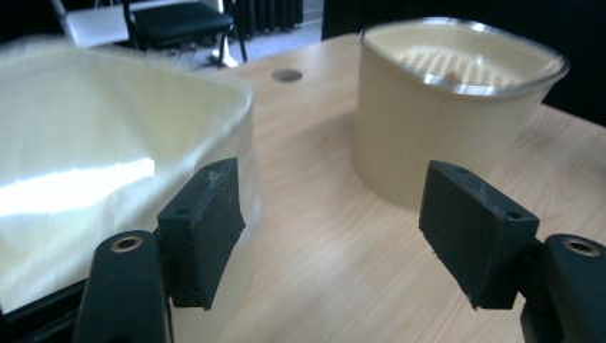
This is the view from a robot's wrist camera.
Q: How much distance separates the camera from the square cream tub located at (107, 177) in centimetres? Round it.
A: 24 cm
